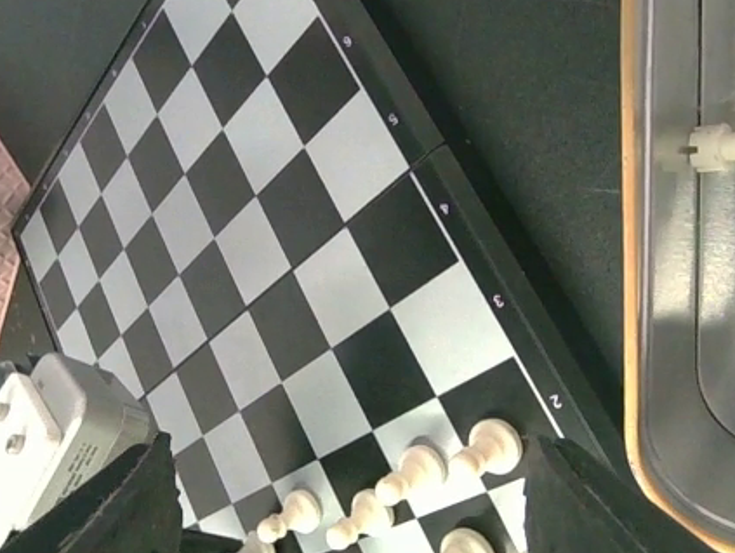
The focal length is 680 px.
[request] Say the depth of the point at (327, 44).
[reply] About 22.3 cm from the camera.
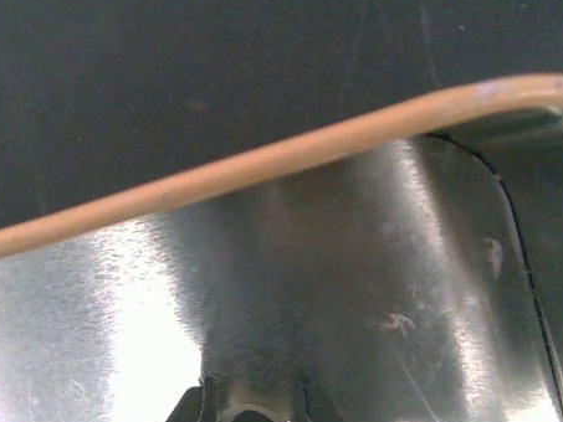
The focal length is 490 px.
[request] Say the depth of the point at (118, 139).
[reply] About 9.8 cm from the camera.
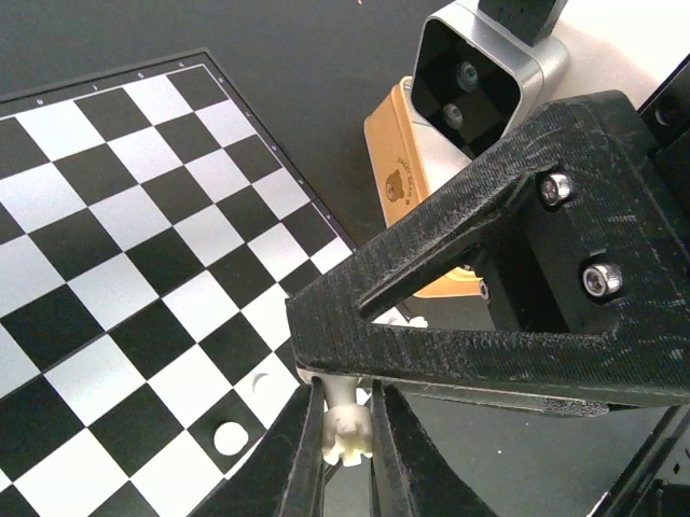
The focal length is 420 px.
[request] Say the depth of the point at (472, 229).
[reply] About 9.9 cm from the camera.
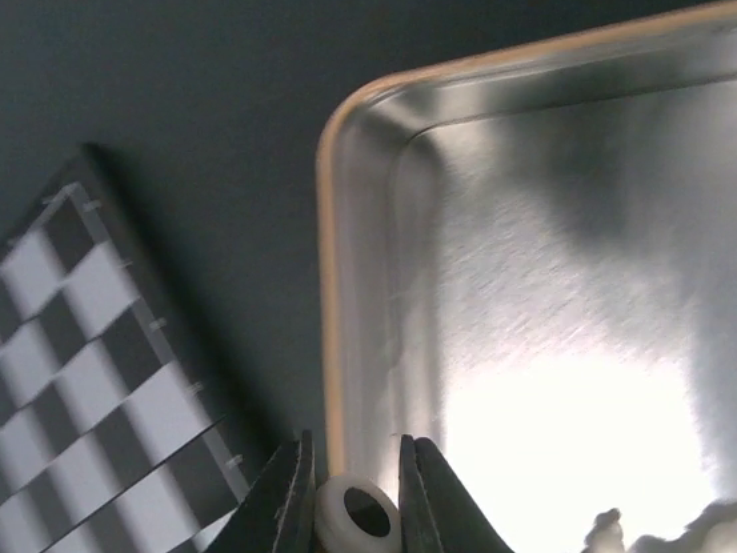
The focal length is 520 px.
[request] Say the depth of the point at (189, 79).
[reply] About 22.0 cm from the camera.
